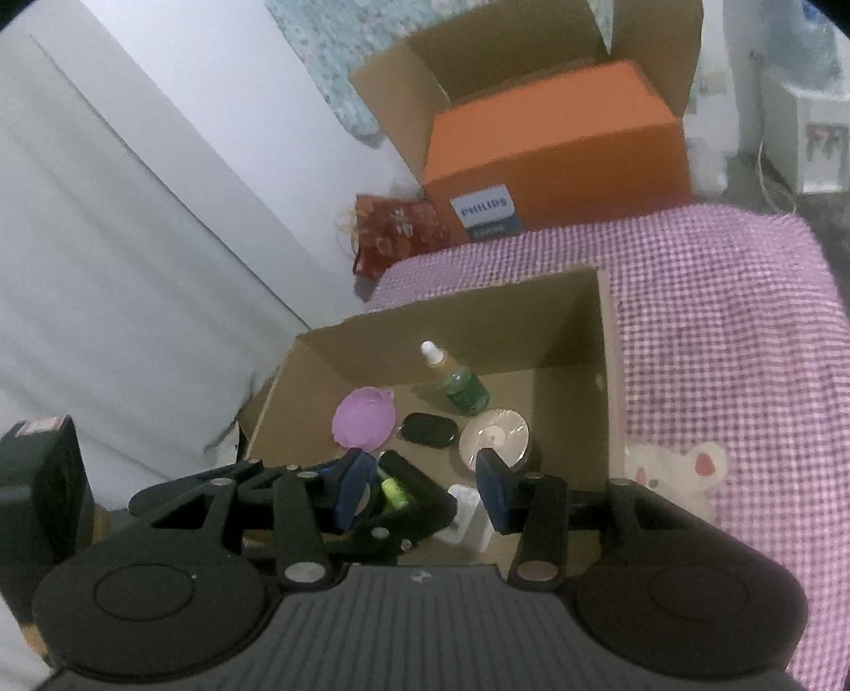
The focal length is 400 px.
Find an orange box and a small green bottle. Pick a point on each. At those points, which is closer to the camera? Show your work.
Orange box: at (585, 145), depth: about 45.6 cm
Small green bottle: at (458, 382), depth: about 32.6 cm
Depths: 32.6 < 45.6
Closer to the camera: small green bottle
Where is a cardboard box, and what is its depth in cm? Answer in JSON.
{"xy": [491, 101], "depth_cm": 58.5}
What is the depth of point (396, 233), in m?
1.022
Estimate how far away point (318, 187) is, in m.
1.060
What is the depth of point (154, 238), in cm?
90.2
